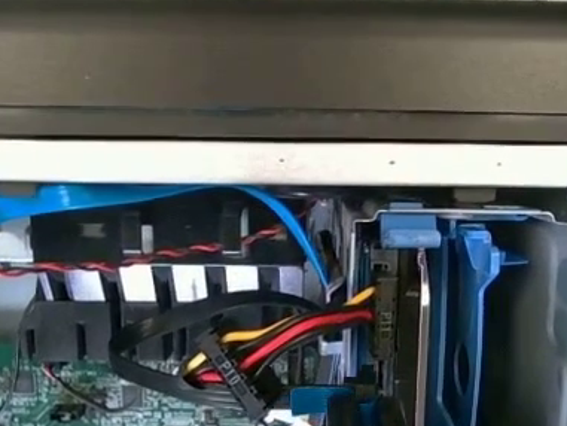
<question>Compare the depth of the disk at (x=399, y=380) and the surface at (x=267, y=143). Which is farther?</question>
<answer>The disk at (x=399, y=380) is more distant.</answer>
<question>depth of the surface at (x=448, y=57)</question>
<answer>That's 14.8 centimetres.</answer>
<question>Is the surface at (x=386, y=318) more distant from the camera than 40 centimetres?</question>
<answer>No.</answer>
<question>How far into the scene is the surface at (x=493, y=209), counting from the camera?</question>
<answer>The depth is 16.8 centimetres.</answer>
